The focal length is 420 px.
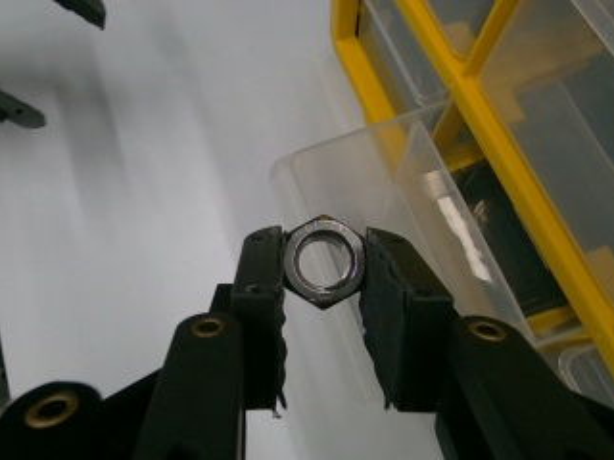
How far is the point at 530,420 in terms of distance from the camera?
0.170 ft

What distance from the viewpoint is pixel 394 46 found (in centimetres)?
23.7

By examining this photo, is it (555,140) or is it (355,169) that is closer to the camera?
(555,140)

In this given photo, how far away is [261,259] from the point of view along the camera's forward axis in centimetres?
9.0

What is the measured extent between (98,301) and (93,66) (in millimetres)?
210

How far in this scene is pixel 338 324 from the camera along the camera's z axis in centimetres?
17.9

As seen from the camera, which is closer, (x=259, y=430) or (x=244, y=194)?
(x=259, y=430)

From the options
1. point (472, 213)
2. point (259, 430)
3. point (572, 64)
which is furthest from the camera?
point (472, 213)

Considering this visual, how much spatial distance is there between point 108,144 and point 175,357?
1.032 ft

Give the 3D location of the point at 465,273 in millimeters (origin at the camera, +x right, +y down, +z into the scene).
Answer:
(77, 21, 208)

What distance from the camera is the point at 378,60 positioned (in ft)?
0.97

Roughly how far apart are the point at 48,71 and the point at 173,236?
0.20 m

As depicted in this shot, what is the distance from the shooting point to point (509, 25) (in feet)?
0.55

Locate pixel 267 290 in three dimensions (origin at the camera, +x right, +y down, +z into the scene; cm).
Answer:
(-0.7, 1.1, 7.7)

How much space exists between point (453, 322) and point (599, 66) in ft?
0.38

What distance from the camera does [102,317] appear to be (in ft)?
0.93

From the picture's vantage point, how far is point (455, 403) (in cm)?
7.2
